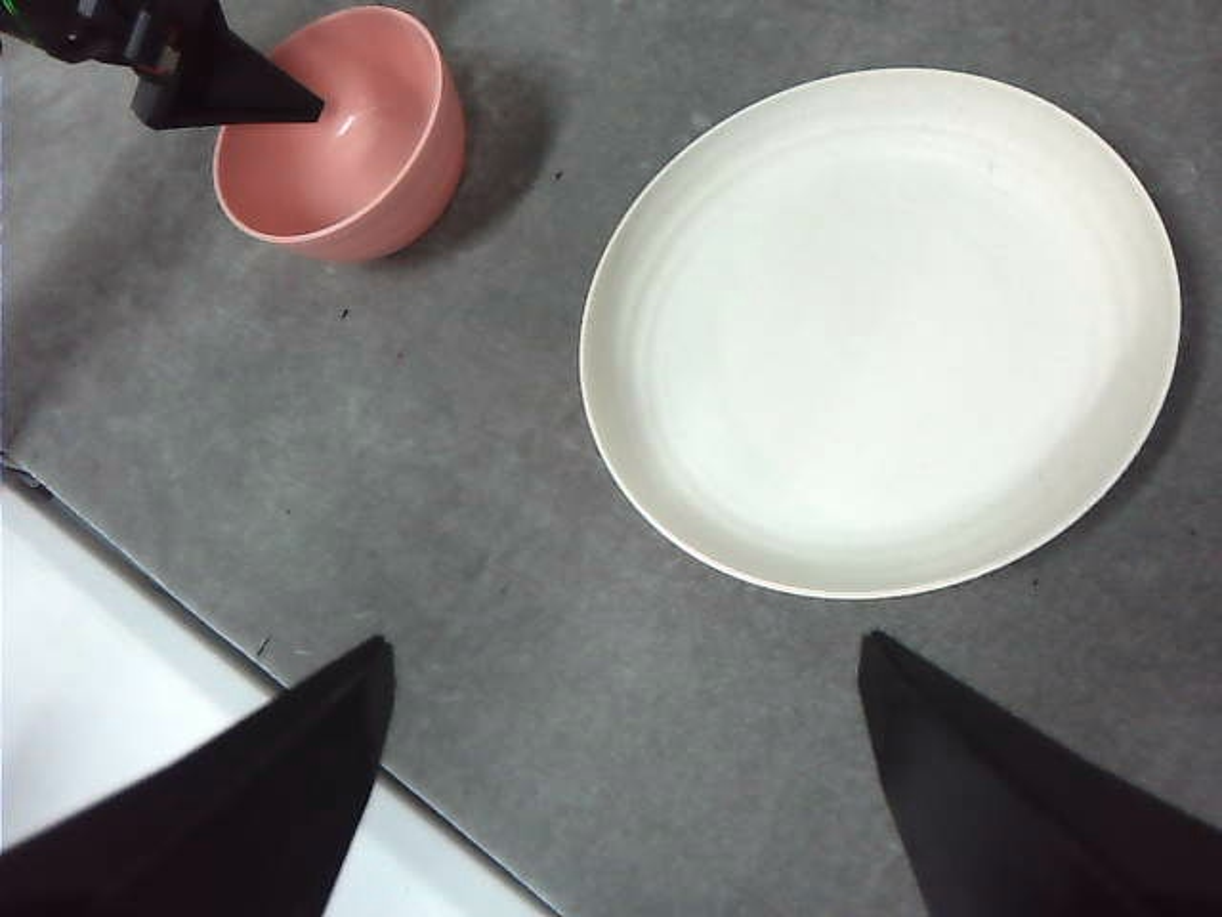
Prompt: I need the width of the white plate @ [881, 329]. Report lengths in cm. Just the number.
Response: 20.1

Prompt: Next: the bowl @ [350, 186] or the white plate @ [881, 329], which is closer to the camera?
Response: white plate

